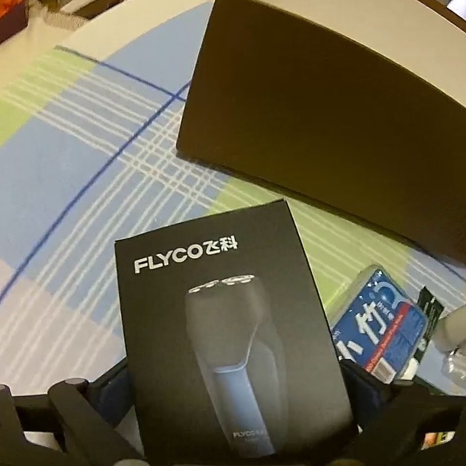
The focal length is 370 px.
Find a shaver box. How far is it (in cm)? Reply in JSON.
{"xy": [234, 369], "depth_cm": 11.5}
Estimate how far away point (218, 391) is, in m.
0.116
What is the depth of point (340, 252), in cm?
24.2
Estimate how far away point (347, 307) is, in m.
0.191
